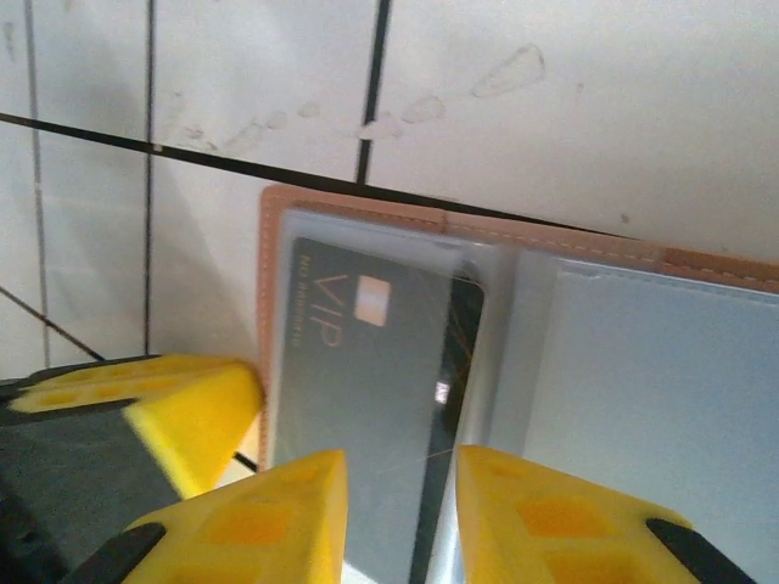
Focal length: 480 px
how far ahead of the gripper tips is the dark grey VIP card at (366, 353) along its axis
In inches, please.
1.2 inches.
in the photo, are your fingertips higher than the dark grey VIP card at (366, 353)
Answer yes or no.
No.
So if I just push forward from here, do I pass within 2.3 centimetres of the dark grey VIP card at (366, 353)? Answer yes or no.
Yes.
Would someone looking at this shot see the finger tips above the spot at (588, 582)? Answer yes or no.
Yes.
